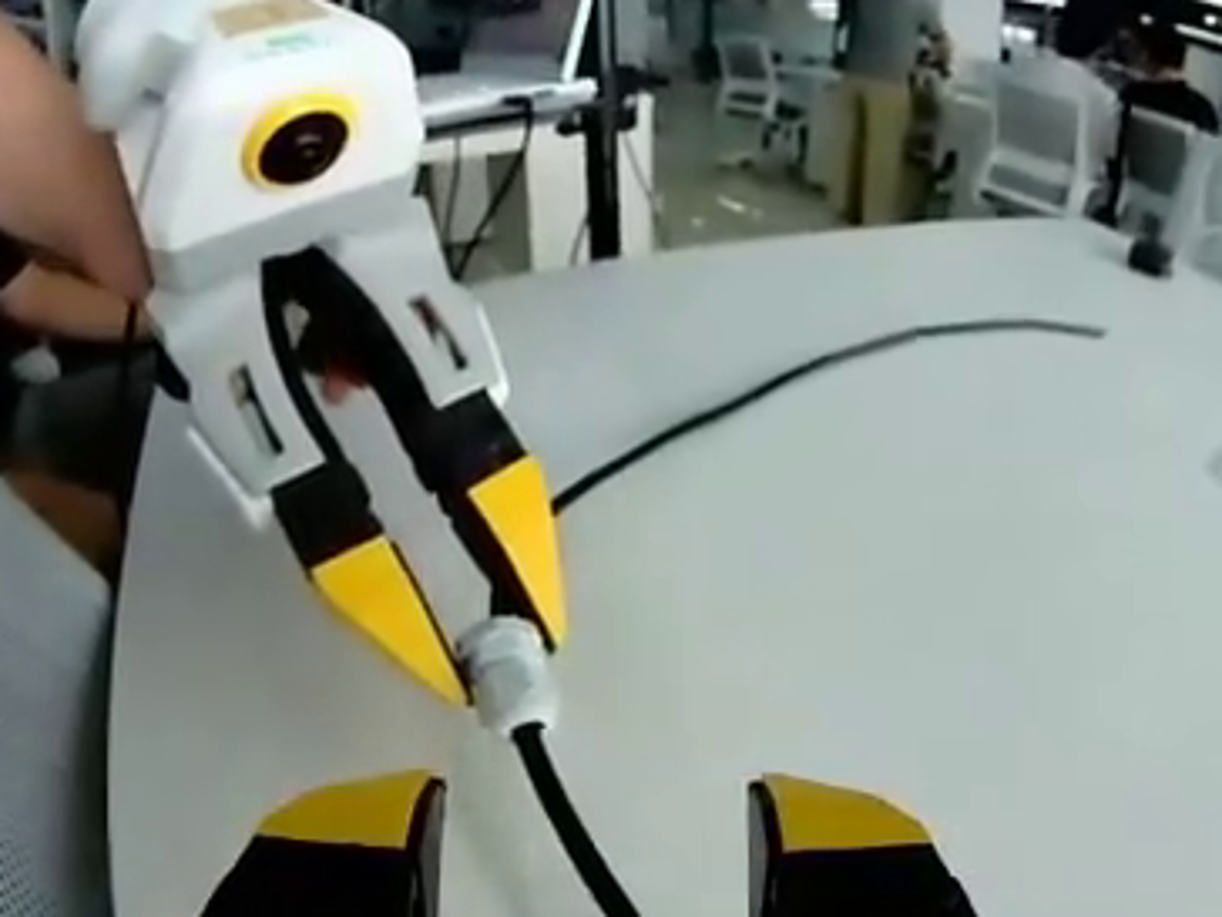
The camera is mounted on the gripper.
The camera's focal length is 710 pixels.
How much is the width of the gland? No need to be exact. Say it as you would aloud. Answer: two centimetres
